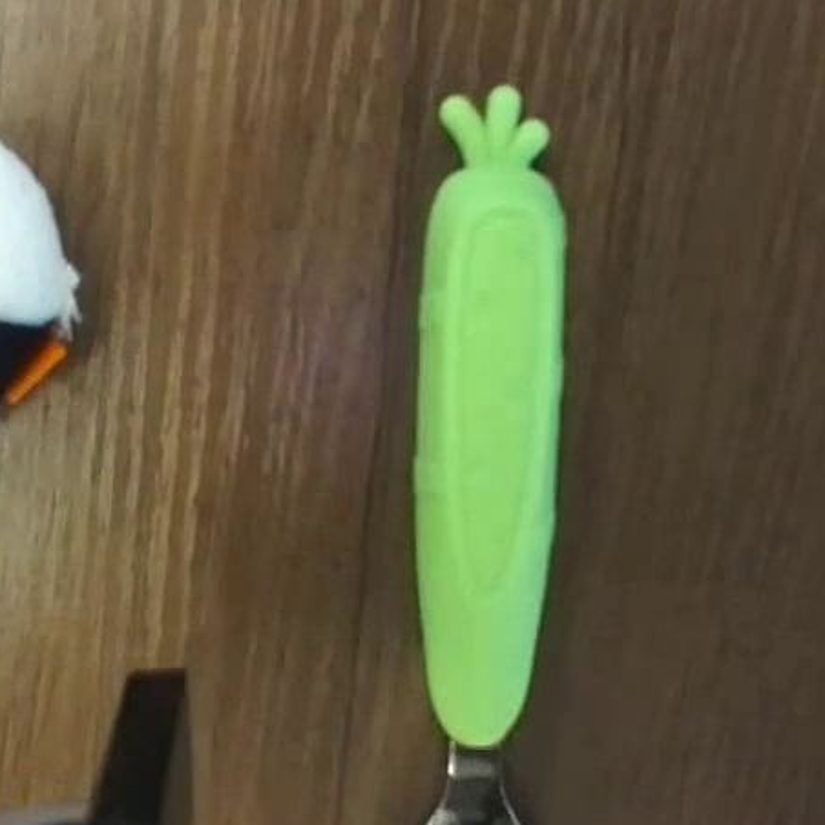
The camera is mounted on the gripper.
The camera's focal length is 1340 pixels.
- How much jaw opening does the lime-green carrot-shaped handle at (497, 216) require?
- ~0.8 inches
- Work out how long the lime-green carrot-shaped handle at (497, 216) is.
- ~3.8 inches
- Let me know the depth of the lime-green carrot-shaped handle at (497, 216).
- ~7.2 inches
